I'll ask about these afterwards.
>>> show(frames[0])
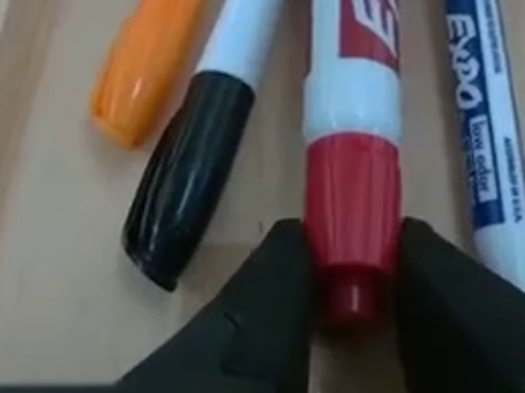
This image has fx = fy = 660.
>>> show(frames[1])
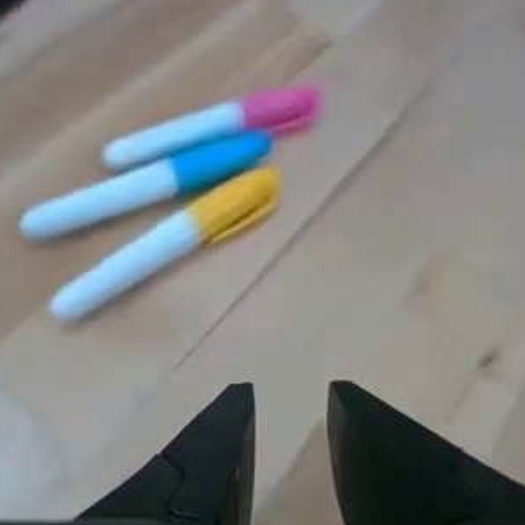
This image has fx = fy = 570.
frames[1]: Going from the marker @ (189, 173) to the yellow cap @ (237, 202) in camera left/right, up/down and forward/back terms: 16 mm to the right, 10 mm down and 2 mm back.
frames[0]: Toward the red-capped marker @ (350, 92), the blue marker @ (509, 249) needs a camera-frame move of 25 mm to the left, 25 mm up and 3 mm forward.
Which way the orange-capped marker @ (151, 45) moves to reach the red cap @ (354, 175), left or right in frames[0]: right.
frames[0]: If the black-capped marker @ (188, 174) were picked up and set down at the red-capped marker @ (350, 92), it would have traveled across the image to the right.
